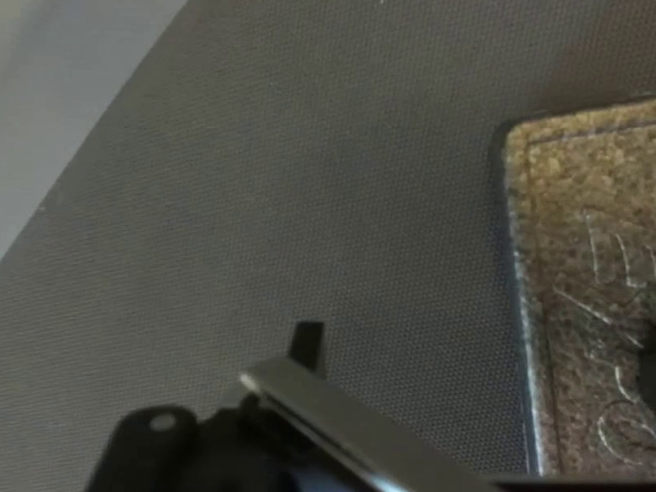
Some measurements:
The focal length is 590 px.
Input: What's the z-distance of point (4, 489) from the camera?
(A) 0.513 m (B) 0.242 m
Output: (B)
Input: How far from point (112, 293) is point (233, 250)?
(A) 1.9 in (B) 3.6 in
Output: (A)
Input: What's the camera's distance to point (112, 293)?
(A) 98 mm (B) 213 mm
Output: (B)
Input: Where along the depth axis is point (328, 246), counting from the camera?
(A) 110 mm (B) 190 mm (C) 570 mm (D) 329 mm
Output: (B)
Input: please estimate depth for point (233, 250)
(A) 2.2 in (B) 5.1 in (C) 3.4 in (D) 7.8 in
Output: (D)
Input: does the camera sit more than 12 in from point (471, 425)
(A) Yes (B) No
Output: (B)
